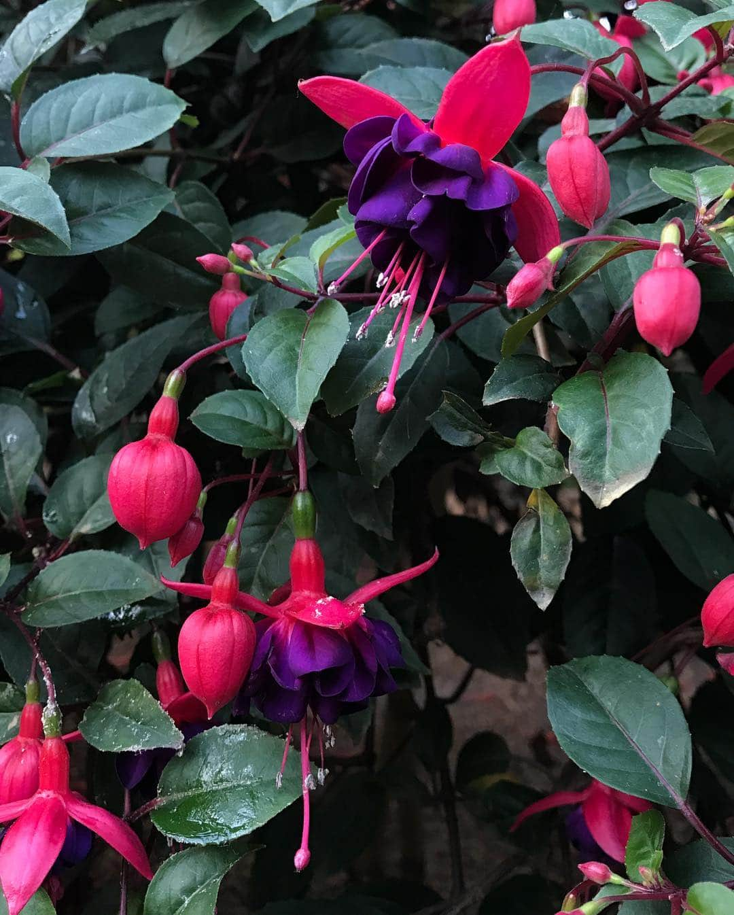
which is bigger between the fuchsia flower at (438, 185) and the glossy leaf at (99, 115)
the fuchsia flower
How wide should I open the fingers to get around the glossy leaf at (99, 115) in cm?
approximately 2.2 cm
How much distance lies between the fuchsia flower at (438, 185) and the glossy leaf at (99, 115), point to point in cm?
approximately 13.3 cm
Which one is more in the foreground, the glossy leaf at (99, 115) or the fuchsia flower at (438, 185)?
the fuchsia flower
